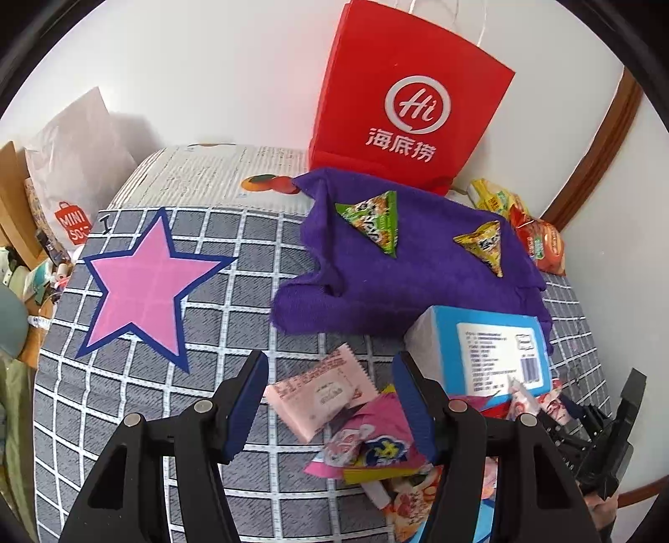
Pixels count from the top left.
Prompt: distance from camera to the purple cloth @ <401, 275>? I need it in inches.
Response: 10.9

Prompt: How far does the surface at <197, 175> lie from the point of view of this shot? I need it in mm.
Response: 307

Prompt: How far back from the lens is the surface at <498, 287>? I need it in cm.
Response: 31.0

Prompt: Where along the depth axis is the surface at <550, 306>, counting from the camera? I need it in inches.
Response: 12.9

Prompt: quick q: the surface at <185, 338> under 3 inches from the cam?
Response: No

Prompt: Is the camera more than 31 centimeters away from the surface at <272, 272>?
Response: No

